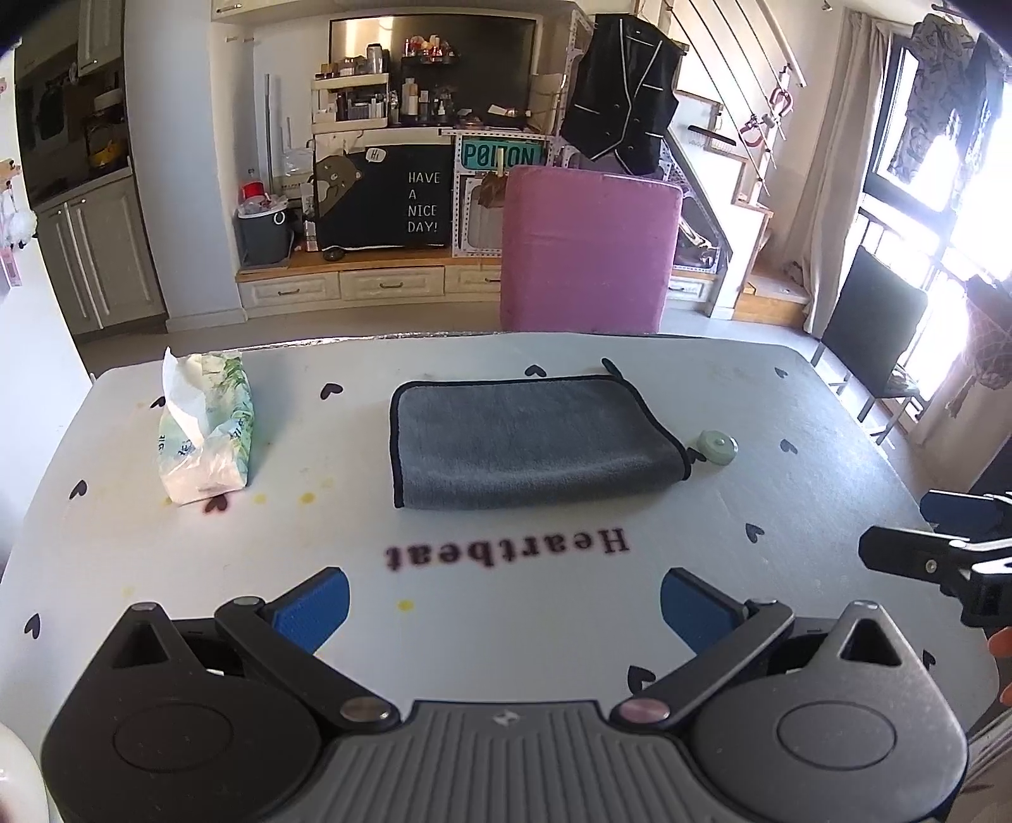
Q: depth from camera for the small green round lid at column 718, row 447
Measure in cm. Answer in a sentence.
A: In this image, the depth of the small green round lid at column 718, row 447 is roughly 50.7 cm.
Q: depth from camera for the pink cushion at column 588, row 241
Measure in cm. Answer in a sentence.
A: In this image, the depth of the pink cushion at column 588, row 241 is roughly 172.2 cm.
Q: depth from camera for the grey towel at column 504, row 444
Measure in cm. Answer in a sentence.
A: In this image, the depth of the grey towel at column 504, row 444 is roughly 48.3 cm.
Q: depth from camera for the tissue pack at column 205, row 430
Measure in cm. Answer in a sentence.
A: In this image, the depth of the tissue pack at column 205, row 430 is roughly 38.8 cm.
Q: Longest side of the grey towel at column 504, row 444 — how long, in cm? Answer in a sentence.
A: At its longest, the grey towel at column 504, row 444 measures roughly 29.5 cm.
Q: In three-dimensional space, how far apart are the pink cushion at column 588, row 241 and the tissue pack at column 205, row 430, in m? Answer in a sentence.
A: From the pink cushion at column 588, row 241 to the tissue pack at column 205, row 430 it is 1.698 m.
